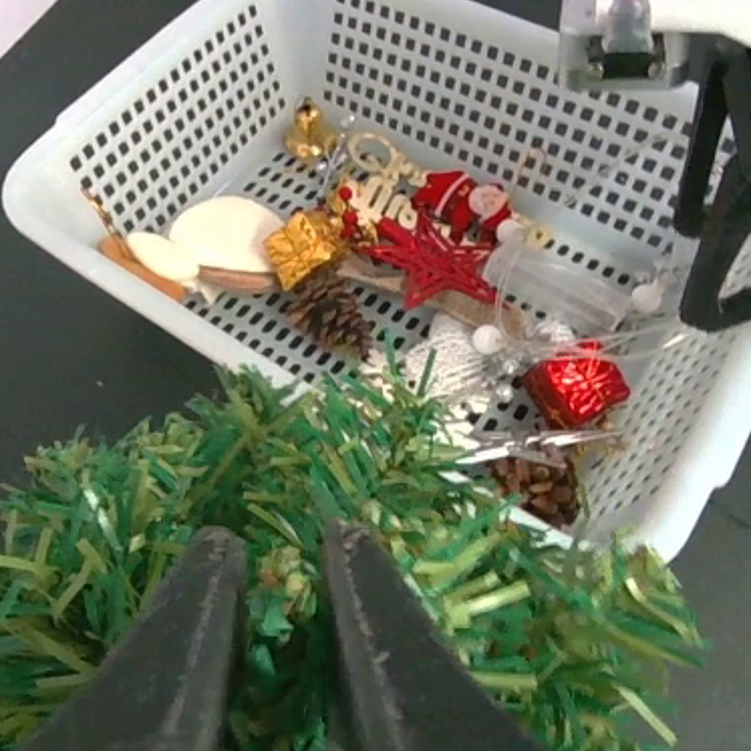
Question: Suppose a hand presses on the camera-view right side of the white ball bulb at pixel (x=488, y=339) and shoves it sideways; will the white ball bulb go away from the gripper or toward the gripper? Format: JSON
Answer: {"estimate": "toward the gripper"}

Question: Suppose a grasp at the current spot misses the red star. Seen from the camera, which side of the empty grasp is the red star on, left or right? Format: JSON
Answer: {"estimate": "right"}

